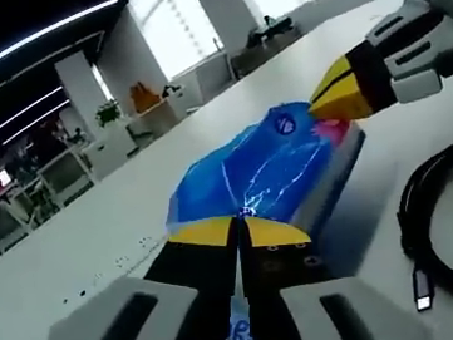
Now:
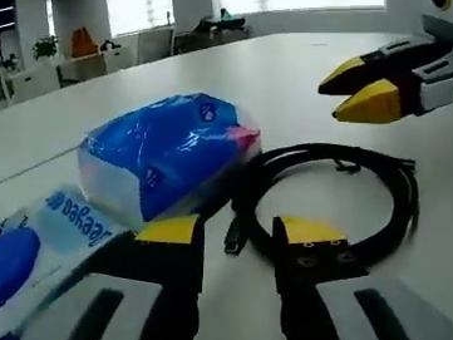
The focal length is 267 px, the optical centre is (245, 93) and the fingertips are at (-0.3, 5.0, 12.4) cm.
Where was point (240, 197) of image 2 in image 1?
[407, 238]
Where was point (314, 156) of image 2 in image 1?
out of view
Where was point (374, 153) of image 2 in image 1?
out of view
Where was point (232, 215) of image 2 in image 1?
[410, 262]
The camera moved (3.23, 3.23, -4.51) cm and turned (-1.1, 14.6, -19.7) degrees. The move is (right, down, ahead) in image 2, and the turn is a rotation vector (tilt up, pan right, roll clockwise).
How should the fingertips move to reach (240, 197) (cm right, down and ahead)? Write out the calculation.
Same point in image 1: (407, 238)
Lens distortion: too large to triangulate
Depth ≈ 18.5 cm
Right of the camera ≈ -0.4 cm
Down from the camera ≈ 7.7 cm
From the fingertips = (right, down, depth) - fingertips = (-0.4, 7.7, 18.5) - (-0.3, 5.0, 12.4) = (-0.1, 2.7, 6.1) cm
Between the fingers? no
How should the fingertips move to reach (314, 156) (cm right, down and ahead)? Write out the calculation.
Same point in image 1: out of view, so can't triangulate
Depth ≈ 22.7 cm
Right of the camera ≈ 6.1 cm
Down from the camera ≈ 5.6 cm
From the fingertips = (right, down, depth) - fingertips = (6.1, 5.6, 22.7) - (-0.3, 5.0, 12.4) = (6.4, 0.6, 10.3) cm
Between the fingers? no
